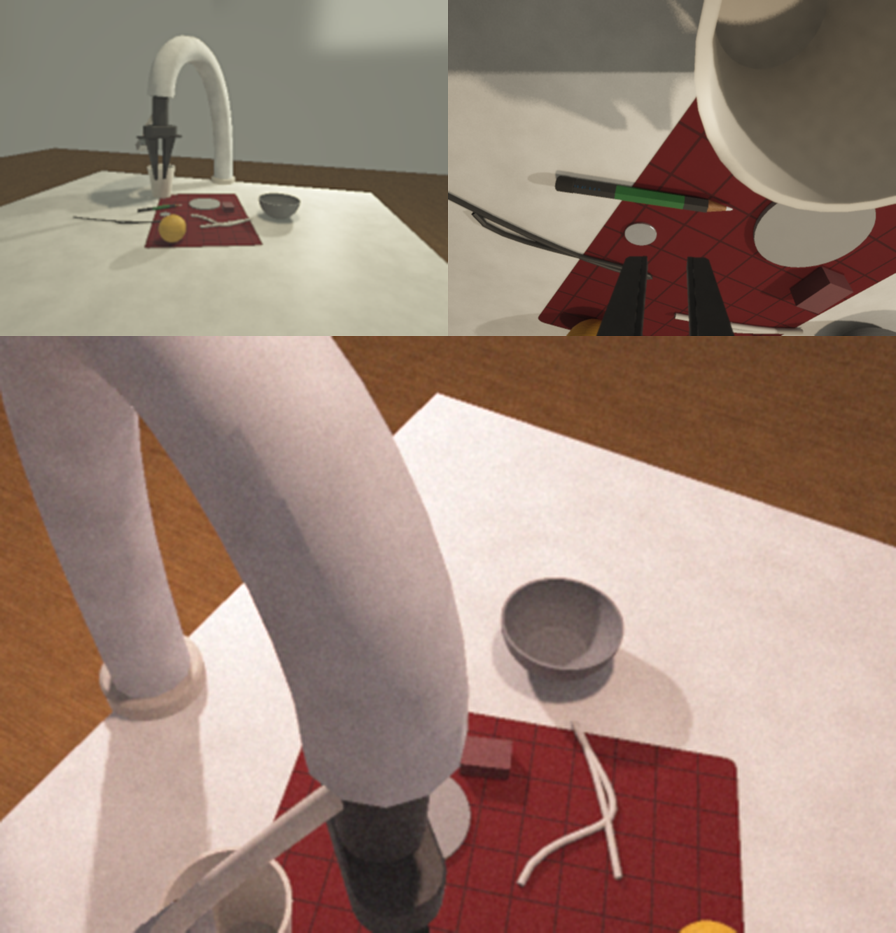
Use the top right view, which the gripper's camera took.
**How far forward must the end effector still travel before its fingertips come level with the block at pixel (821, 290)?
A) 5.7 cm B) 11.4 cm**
A

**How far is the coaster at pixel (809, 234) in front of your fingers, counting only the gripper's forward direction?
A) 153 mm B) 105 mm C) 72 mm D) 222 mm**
C

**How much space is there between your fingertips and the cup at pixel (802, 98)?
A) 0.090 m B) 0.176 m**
A

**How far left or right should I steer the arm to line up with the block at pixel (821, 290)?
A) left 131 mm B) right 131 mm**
B

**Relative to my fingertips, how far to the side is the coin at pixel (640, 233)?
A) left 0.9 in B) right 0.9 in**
A

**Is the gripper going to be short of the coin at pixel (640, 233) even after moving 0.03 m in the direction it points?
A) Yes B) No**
A

